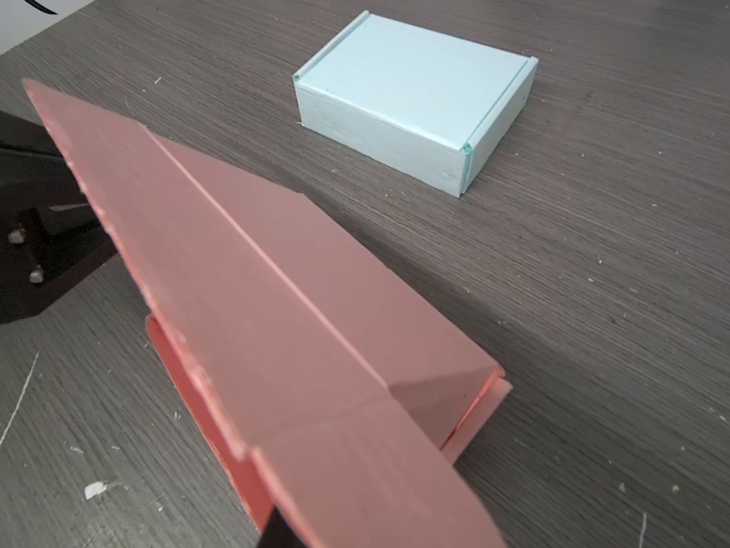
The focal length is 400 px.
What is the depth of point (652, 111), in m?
0.297
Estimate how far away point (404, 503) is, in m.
0.060
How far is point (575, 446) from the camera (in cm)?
18.7
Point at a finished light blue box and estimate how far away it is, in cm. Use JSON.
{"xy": [416, 95], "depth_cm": 28.0}
